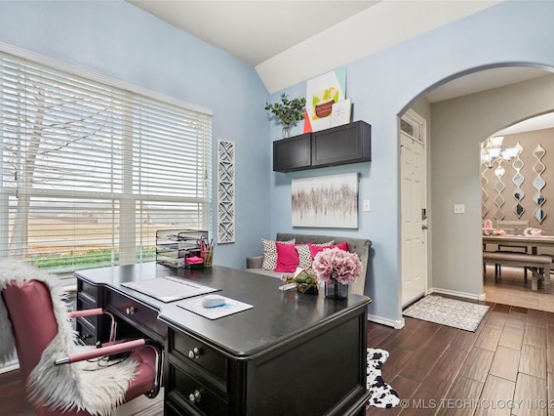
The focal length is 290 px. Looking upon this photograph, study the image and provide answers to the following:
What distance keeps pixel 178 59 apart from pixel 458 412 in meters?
3.81

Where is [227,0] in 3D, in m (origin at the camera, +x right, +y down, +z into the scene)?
(-0.47, -1.96, 2.74)

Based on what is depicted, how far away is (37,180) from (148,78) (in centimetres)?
141

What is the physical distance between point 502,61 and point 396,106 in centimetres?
88

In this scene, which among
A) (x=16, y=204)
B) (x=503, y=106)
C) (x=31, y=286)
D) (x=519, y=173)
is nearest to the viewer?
(x=31, y=286)

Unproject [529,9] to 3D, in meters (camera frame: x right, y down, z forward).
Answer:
(1.99, -1.57, 2.38)

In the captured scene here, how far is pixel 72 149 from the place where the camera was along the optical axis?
2.40 meters

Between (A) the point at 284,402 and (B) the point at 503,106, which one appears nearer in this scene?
(A) the point at 284,402

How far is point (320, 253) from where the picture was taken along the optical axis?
133cm

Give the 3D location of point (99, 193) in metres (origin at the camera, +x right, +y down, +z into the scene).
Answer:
(-1.61, -0.13, 2.58)

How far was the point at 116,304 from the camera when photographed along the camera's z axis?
152 cm

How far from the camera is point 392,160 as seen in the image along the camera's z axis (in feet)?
10.1

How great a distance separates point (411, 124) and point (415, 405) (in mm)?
3411

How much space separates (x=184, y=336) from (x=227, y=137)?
116 inches

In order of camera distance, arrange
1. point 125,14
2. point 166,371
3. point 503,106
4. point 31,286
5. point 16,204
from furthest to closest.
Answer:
point 503,106, point 125,14, point 16,204, point 166,371, point 31,286

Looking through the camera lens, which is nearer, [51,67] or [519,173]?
[51,67]

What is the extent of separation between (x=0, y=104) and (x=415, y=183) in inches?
174

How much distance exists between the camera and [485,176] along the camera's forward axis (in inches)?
282

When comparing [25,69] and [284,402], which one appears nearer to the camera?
[284,402]

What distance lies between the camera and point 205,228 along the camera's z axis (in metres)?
3.42

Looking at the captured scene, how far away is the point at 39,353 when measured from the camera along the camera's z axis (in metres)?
0.92

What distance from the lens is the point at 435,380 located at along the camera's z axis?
2071 mm

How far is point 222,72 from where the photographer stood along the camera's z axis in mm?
3594
